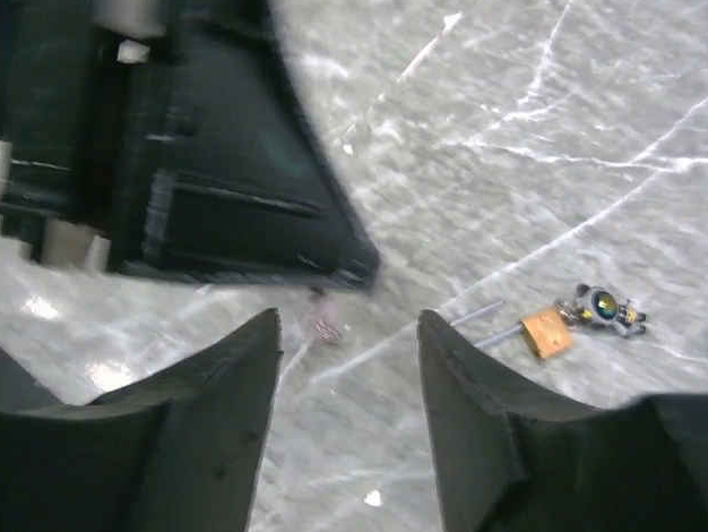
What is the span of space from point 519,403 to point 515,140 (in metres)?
0.327

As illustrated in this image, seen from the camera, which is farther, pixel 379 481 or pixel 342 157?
pixel 342 157

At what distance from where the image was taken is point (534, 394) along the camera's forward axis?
3.10 inches

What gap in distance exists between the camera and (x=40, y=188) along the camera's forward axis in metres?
0.087

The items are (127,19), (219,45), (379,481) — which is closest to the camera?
(127,19)

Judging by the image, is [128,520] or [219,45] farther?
[219,45]

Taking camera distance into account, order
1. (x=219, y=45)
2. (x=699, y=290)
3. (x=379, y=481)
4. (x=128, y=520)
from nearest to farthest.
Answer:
(x=128, y=520) → (x=219, y=45) → (x=379, y=481) → (x=699, y=290)

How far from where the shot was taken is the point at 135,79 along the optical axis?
95 millimetres

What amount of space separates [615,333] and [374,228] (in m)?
0.192

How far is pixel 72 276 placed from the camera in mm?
299

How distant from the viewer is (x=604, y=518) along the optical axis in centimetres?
4.1

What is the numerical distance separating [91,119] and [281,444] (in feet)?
0.773

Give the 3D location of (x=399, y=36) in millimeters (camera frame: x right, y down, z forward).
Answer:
(39, -197, 378)

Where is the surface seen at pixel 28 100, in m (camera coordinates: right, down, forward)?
(-0.063, -0.032, 0.087)

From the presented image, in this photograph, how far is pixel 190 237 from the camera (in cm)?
11.7

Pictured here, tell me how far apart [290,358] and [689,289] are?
1.001 ft

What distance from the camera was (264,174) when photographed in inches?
4.93

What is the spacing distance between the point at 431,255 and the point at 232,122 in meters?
0.227

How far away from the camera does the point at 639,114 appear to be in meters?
0.376

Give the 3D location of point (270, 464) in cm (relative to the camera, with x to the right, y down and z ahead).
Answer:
(-5.1, 12.3, 27.5)

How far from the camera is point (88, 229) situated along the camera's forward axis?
0.091 m

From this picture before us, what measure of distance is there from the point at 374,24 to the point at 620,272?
0.286 metres

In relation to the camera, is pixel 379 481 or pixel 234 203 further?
pixel 379 481
